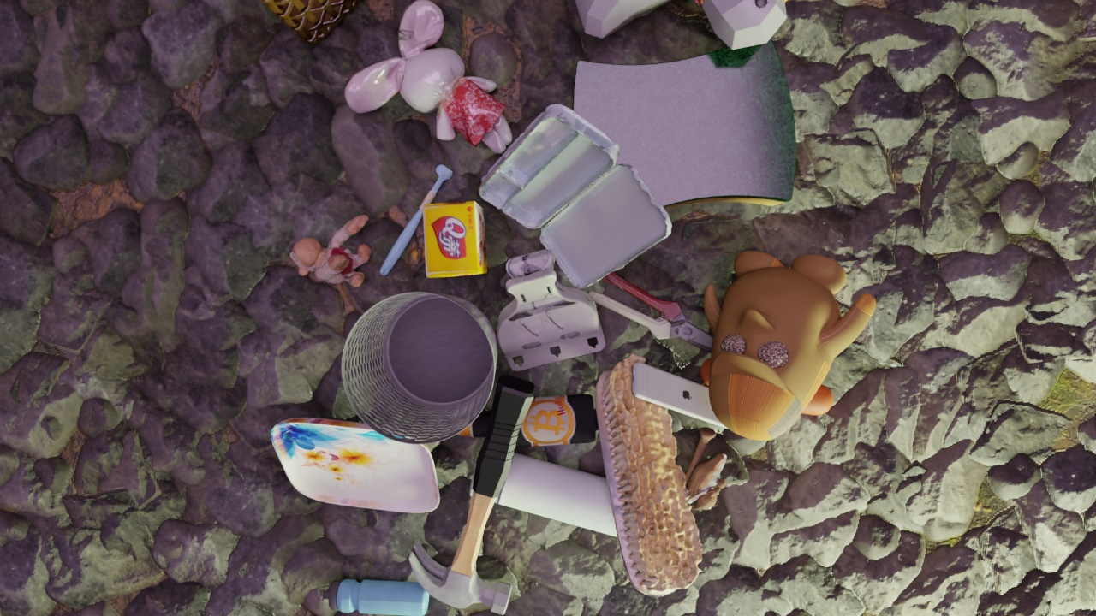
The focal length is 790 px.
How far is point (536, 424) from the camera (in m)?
0.925
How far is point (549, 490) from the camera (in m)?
0.923
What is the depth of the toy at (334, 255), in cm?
94.8
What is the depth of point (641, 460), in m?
0.882
